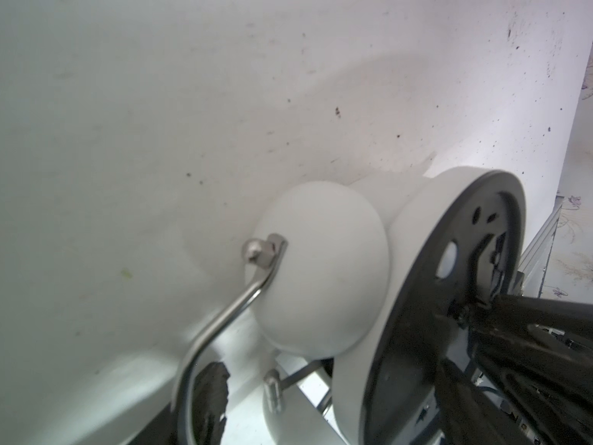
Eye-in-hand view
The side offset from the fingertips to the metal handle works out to 0.7 in left.
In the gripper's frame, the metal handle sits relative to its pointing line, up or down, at 1.9 in up.
